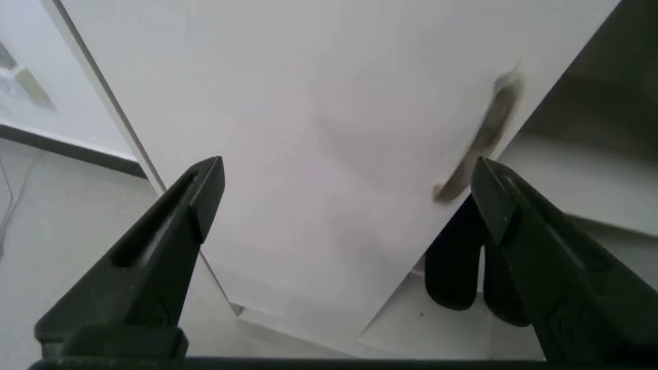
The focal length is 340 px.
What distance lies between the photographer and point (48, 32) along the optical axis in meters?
0.50

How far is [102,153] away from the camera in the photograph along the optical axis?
2.262 feet

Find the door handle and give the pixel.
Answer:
(485, 130)

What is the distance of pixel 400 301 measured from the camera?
0.66 metres

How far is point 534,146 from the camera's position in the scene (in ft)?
1.20

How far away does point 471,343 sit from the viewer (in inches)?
24.02

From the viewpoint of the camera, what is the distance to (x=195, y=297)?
0.76 m
